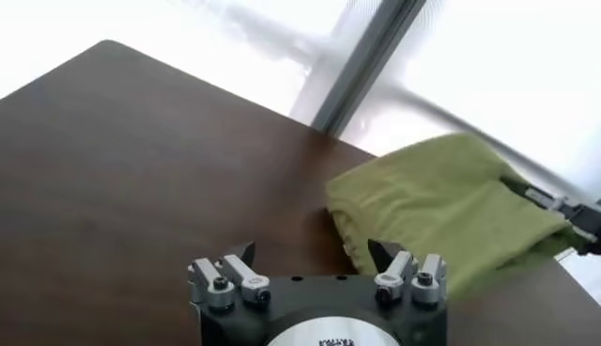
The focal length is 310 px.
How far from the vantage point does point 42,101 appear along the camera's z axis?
0.366 m

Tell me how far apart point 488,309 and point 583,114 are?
87.5cm

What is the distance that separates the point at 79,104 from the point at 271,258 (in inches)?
12.38

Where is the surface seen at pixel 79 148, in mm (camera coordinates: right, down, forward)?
(-247, -29, 339)

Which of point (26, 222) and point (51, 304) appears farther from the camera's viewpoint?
point (26, 222)

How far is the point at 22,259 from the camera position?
232mm

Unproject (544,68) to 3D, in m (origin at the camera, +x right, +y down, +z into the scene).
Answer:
(0.691, -0.301, 0.870)

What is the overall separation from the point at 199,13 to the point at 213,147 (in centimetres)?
40.7

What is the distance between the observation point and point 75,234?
265 millimetres

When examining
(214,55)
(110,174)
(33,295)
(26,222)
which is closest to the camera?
(33,295)

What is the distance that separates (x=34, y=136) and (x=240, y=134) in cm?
27.5

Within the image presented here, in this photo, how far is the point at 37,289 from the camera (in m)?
0.222

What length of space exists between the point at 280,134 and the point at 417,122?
1.728ft

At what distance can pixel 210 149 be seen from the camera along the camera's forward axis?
45.7cm

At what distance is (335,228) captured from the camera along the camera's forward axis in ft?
1.487

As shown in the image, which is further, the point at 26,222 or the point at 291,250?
the point at 291,250

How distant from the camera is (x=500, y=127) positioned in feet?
3.207

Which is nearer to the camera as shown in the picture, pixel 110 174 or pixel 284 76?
pixel 110 174

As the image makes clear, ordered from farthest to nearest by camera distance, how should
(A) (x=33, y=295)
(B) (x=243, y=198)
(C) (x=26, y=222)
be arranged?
(B) (x=243, y=198), (C) (x=26, y=222), (A) (x=33, y=295)

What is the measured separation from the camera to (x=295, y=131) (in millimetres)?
650

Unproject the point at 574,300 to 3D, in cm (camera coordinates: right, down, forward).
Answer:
(59.7, 27.6, 67.1)

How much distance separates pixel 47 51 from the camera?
68.6 cm

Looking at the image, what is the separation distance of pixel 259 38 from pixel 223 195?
496 mm
